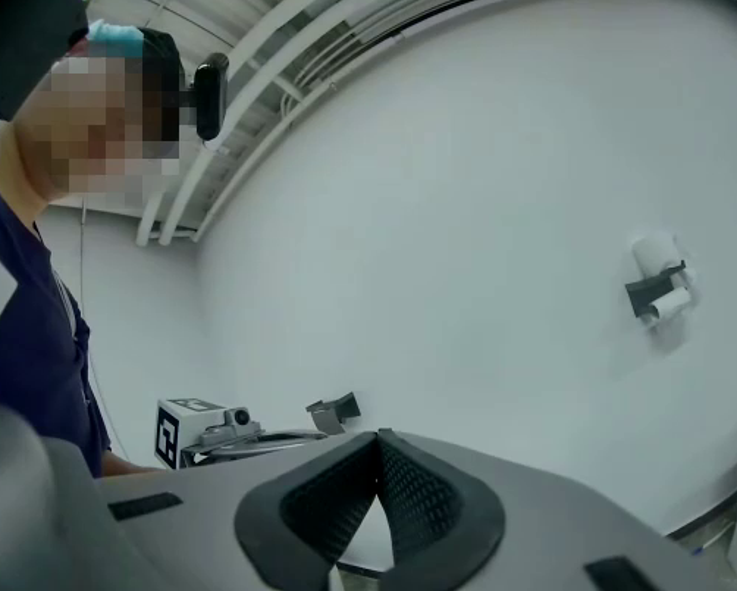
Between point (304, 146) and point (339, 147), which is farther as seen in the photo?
point (304, 146)

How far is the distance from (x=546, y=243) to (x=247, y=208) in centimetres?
160.0

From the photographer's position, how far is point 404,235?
0.745 metres

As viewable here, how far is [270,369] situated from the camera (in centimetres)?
107.6

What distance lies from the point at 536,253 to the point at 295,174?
1.157m

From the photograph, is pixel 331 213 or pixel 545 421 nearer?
pixel 545 421

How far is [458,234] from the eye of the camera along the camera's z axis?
64.9cm

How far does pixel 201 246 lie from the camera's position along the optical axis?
5.792 feet

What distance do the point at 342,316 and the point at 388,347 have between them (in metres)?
0.224

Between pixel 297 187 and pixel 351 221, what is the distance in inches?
17.85

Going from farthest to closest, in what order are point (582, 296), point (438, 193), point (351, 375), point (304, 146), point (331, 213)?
point (304, 146) → point (331, 213) → point (351, 375) → point (438, 193) → point (582, 296)

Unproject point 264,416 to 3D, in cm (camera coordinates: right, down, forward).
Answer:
(-60.2, 68.0, 109.5)

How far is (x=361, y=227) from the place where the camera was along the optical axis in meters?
0.841

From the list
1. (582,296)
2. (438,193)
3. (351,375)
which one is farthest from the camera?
(351,375)

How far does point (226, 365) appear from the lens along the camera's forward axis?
4.458 feet

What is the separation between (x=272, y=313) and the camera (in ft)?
3.587

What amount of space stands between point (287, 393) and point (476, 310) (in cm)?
93.3

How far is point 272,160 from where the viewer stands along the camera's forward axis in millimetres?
1256

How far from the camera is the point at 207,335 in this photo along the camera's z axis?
1553 mm

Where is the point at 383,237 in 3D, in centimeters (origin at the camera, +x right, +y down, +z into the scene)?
(5.4, -20.8, 78.5)

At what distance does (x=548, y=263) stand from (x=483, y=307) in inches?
8.77

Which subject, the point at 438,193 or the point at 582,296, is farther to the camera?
the point at 438,193

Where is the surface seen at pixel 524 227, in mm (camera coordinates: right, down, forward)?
(445, -206, 548)
